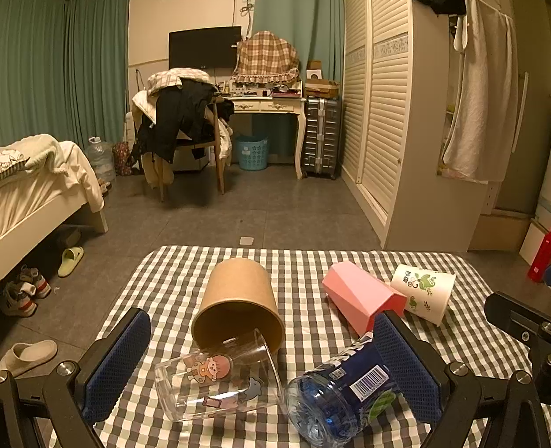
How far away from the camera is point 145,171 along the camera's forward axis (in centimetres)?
189.7

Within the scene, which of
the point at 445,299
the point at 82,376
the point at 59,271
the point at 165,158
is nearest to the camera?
the point at 82,376

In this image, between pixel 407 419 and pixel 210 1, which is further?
pixel 210 1

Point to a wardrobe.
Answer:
(398, 130)

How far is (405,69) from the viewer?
114.0cm

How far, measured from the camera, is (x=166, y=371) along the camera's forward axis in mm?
189

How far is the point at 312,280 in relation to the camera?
381 millimetres

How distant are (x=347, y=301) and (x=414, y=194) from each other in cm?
116.3

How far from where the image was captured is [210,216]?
170.3 cm

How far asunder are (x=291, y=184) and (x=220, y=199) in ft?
2.10

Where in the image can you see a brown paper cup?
(238, 307)

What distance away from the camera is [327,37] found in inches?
85.93

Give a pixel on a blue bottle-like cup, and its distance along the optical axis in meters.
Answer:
[341,394], 0.161 meters

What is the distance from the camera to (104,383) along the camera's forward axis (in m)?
0.06

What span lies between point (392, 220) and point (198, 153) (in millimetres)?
1719

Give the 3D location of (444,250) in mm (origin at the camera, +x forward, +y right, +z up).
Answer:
(1396, 1009, -146)

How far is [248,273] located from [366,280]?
0.14m

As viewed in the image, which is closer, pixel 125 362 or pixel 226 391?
pixel 125 362

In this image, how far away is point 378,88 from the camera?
5.129ft

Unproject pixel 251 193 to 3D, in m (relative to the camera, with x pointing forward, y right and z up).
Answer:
(2.044, -0.179, 0.227)
